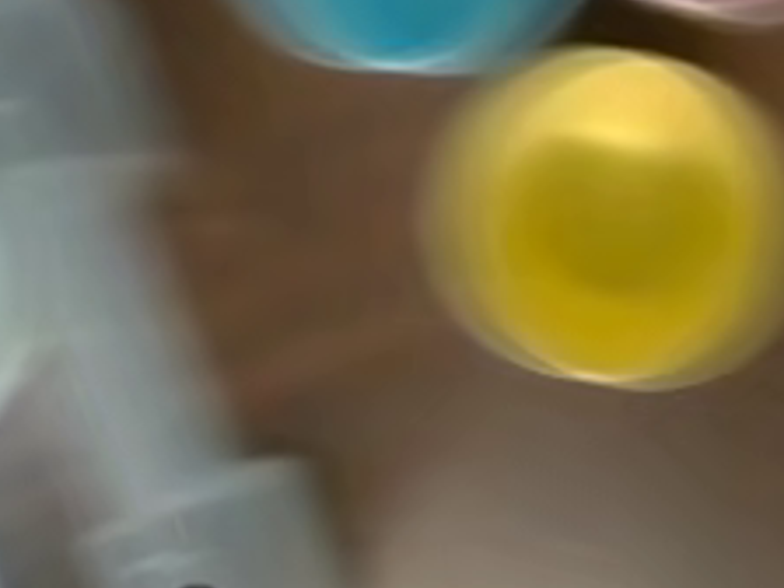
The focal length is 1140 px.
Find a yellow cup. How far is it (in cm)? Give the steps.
Pixel: (621, 218)
Edges: (586, 380), (651, 57)
Apparent size = sqrt((651 - 586)^2 + (380 - 57)^2) = 329 px
Real size: about 7.7 cm
Distance = focal length * real size / apparent size = 1140 * 7.7 / 329 = 26.7 cm
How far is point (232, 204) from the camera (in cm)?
36.5
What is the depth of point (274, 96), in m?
0.36
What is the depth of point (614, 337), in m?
0.27
